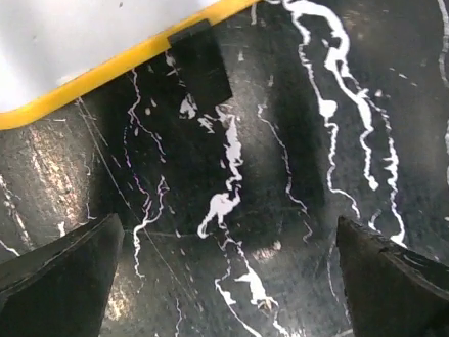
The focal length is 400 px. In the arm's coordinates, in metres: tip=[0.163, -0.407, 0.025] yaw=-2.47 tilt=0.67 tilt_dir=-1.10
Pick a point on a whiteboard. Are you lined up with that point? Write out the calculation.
Whiteboard: pixel (14, 8)
Going straight down, the gripper lands at: (221, 215)
Gap right in the picture ≈ -0.071 m
Gap up in the picture ≈ 0.076 m
Picture right, in the arm's axes = (cos(yaw), sin(yaw)) = (cos(-2.47), sin(-2.47)) = (-0.783, -0.622)
Picture up, in the arm's axes = (-sin(yaw), cos(yaw)) = (0.622, -0.783)
Move = gap right · picture right + gap up · picture up = -0.071 · (-0.783, -0.622) + 0.076 · (0.622, -0.783) = (0.103, -0.015) m
Goal = tip + move = (0.163, -0.407) + (0.103, -0.015) = (0.266, -0.422) m
Distance to move = √(0.103² + (-0.015)²) = 0.104 m
Lined up (within 0.02 m)? 0.104 ≥ 0.02, so no
